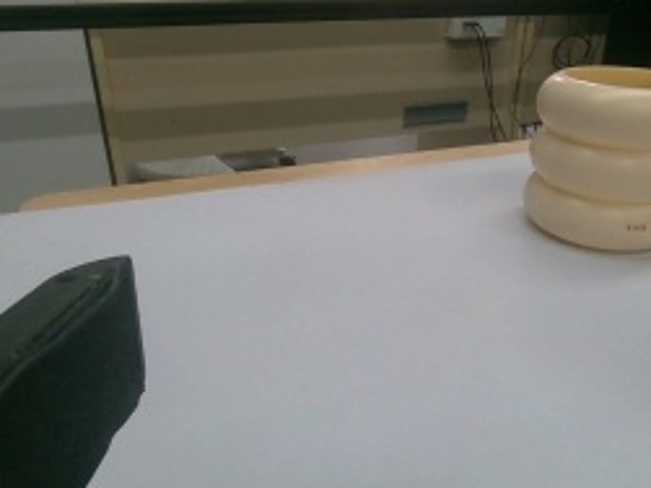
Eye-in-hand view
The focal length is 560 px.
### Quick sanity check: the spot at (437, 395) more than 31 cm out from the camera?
no

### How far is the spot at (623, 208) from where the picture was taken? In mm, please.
325 mm

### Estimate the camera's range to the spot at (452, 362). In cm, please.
24.8 cm

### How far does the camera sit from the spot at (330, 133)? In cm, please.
157.7 cm

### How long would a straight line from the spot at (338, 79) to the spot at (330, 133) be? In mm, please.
152 mm

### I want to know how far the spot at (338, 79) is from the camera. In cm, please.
150.7 cm

